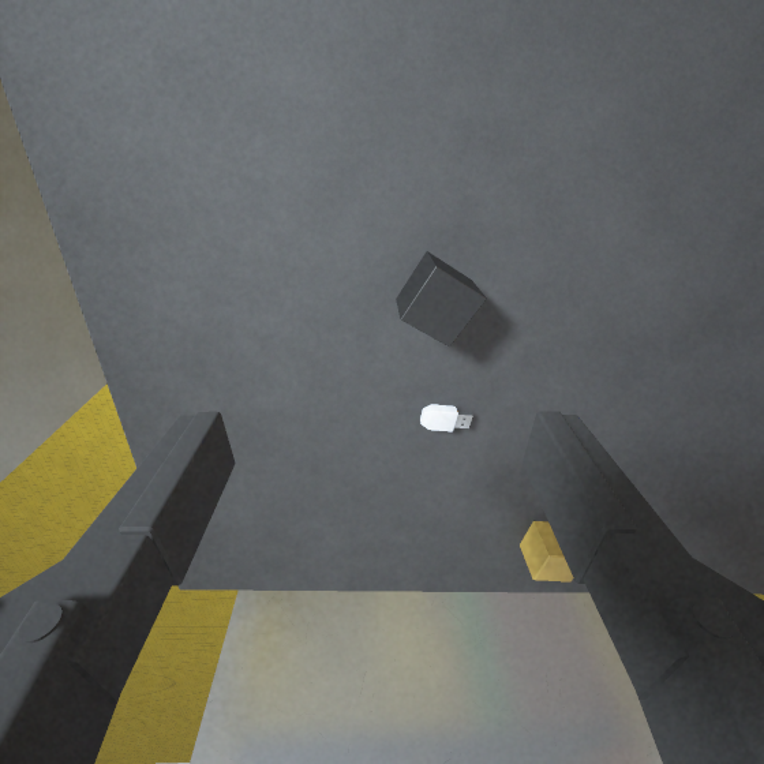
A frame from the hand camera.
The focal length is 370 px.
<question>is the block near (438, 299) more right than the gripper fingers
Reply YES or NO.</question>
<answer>YES</answer>
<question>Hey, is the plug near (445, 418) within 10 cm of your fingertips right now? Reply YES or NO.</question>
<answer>NO</answer>
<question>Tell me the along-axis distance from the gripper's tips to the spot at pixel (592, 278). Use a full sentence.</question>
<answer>Depth-wise, along the approach, the spot at pixel (592, 278) lies in front of the fingers by 14.7 cm.</answer>
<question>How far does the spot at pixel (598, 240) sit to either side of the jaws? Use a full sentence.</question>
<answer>The arm's lateral step to align the jaws with the spot at pixel (598, 240) is 12.4 cm to the right.</answer>
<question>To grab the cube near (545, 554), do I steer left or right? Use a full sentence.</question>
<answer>In the photo, the cube near (545, 554) is found to the right of the gripper.</answer>
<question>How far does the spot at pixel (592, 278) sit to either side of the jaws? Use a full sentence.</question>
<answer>The lateral shift required before the jaws line up with the spot at pixel (592, 278) is 12.8 cm to the right.</answer>
